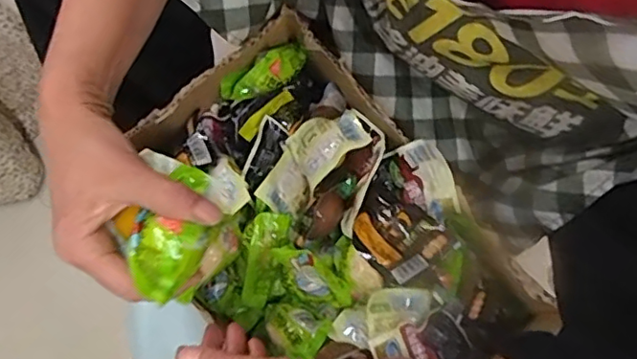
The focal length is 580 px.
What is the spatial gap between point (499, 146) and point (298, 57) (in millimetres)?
184

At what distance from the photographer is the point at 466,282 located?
1.521ft

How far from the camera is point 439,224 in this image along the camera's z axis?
1.492ft

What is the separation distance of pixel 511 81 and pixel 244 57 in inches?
8.69

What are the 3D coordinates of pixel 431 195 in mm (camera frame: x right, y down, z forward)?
(88, 13, 459)

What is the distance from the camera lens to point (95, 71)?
33.4 centimetres

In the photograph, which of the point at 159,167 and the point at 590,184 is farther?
the point at 590,184

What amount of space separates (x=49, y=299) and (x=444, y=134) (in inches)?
24.75

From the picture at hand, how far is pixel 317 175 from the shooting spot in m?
0.471

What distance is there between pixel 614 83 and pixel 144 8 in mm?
267

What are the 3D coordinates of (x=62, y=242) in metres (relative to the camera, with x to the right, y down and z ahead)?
(-0.139, 0.034, 0.311)

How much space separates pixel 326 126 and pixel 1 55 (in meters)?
0.465

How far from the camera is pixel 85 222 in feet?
1.014

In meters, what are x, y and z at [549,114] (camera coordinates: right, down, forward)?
(0.159, -0.045, 0.412)

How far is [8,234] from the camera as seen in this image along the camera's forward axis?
839 millimetres

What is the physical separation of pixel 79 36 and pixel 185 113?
0.560ft

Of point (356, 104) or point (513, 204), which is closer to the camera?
point (513, 204)

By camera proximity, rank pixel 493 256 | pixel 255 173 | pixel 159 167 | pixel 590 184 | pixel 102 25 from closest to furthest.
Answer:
pixel 102 25, pixel 159 167, pixel 590 184, pixel 493 256, pixel 255 173

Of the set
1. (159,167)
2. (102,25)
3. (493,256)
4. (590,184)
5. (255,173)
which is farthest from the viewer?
(255,173)

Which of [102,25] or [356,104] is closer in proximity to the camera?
[102,25]

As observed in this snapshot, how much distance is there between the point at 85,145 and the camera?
0.313 m

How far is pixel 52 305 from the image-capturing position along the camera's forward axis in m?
0.826

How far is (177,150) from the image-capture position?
0.503 metres
